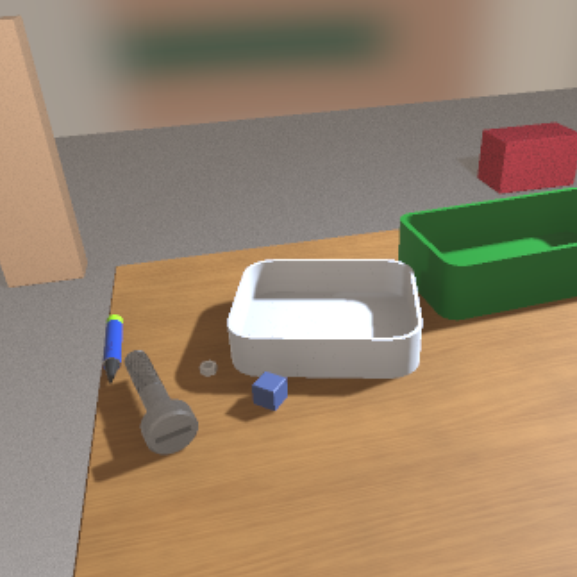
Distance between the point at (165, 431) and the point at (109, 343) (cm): 14.3 cm
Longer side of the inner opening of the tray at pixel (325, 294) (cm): 15.7 cm
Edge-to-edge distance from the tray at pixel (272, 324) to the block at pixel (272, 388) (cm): 1.7 cm
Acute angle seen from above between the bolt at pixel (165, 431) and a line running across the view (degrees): 63°
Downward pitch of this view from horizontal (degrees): 30°
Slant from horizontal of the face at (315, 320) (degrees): 0°
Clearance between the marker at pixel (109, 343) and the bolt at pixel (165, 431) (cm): 1.3 cm
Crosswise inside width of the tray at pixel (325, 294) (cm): 13.0 cm
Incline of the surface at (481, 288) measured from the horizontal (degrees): 90°
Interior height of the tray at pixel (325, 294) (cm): 3.6 cm
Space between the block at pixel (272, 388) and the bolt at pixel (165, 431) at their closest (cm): 5.0 cm
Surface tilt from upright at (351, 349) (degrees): 2°
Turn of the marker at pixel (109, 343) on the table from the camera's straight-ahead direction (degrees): 11°
